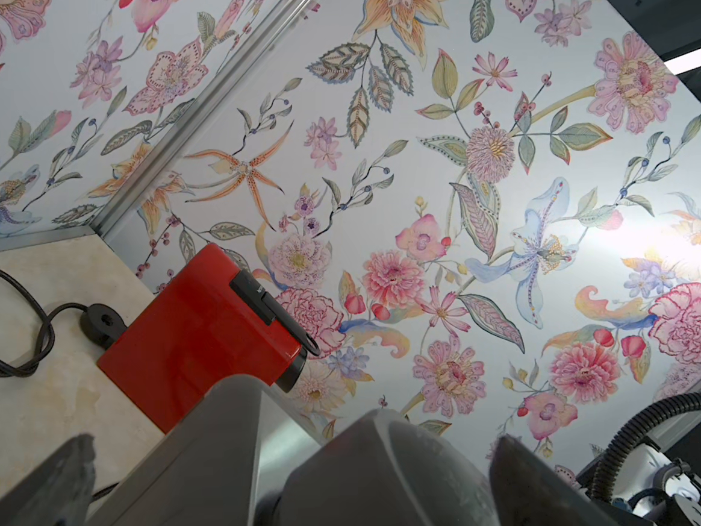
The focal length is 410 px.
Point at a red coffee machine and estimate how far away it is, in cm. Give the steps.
Position in the image: (213, 329)
Opposite edges: (150, 418), (269, 294)
Apparent size = √((269 - 150)² + (418 - 294)²) = 172 px
Real size ≈ 21.2 cm
Distance from the camera = focal length × real size / apparent size = 410 × 21.2 / 172 = 50.5 cm
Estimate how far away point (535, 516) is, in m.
0.080
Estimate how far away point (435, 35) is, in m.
0.759
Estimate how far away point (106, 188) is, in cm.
73.8
